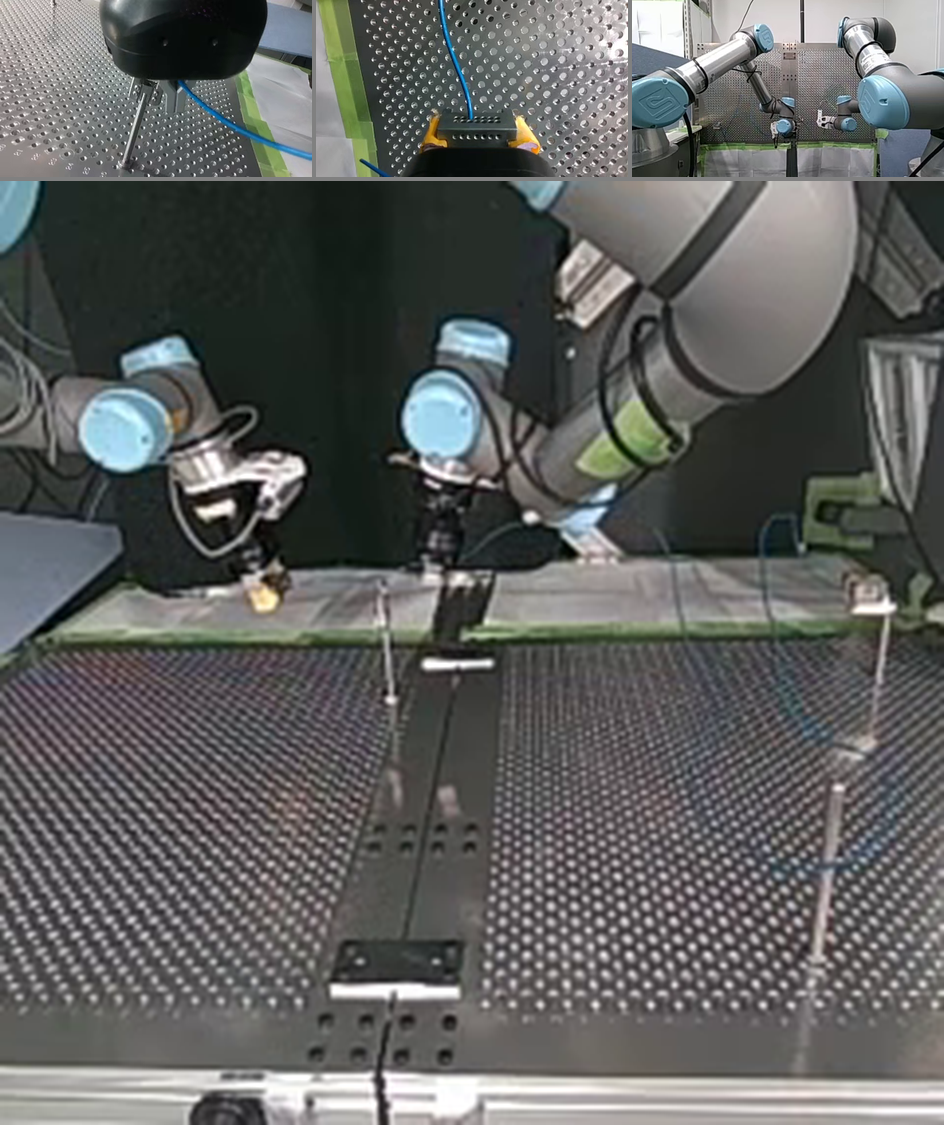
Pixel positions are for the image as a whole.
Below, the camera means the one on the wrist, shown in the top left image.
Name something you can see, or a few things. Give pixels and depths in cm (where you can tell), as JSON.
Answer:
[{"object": "upright post", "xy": [134, 136], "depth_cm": 25.3}, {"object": "blue cable", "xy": [235, 128]}]

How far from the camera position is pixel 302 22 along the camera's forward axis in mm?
1065

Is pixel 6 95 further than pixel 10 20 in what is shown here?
No

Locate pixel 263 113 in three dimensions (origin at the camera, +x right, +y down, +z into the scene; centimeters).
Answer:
(22.3, 3.8, 47.6)

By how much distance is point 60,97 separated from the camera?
350mm

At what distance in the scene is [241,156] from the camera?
35.2 centimetres

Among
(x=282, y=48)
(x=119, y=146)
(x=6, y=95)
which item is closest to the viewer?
(x=119, y=146)

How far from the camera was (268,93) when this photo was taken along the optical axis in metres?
0.57

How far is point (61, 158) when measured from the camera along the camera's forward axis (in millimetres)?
264

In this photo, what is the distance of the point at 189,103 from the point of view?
42.8 centimetres

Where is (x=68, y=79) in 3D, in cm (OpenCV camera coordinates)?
(-15.6, -2.7, 39.0)

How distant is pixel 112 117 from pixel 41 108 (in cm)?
10.1

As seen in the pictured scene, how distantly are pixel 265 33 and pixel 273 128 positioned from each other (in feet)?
2.01

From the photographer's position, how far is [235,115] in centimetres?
43.8

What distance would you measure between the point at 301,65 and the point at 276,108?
20.08 inches

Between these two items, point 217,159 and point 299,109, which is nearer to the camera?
point 217,159

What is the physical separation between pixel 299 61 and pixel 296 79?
0.23 meters

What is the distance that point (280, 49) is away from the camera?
83.1cm
